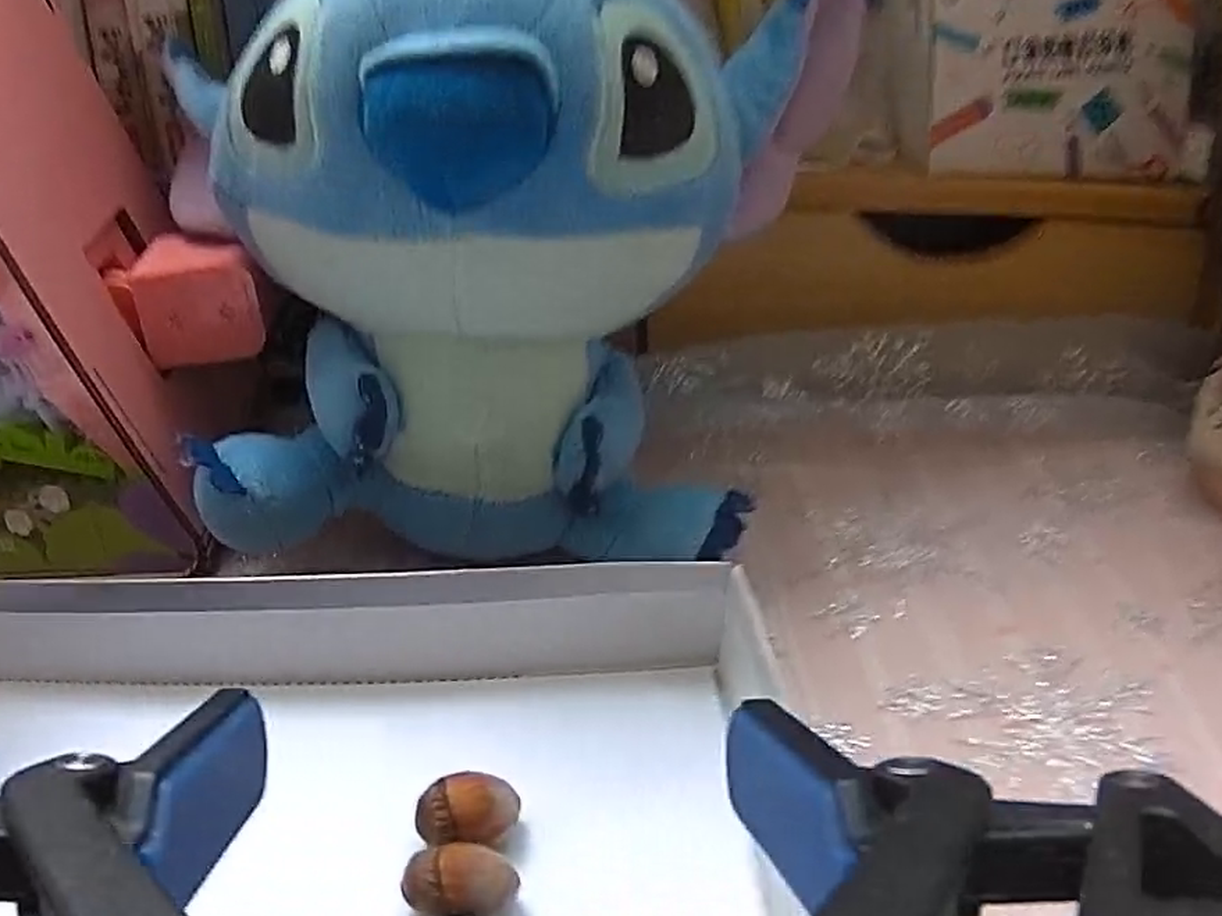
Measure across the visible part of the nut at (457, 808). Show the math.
Real size ~ 2.3 cm
Edge pixels: (416, 808), (520, 808)
Size in pixels = 520 - 416 = 104 px
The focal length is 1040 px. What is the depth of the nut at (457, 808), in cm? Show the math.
Depth = focal length * real size / size in pixels = 1040 * 2.3 / 104 = 23.0 cm
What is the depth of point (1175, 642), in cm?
25.4
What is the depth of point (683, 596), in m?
0.254
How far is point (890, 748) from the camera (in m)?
0.237
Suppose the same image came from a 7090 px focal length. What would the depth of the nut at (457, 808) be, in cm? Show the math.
Depth = focal length * real size / size in pixels = 7090 * 2.3 / 104 = 156.8 cm
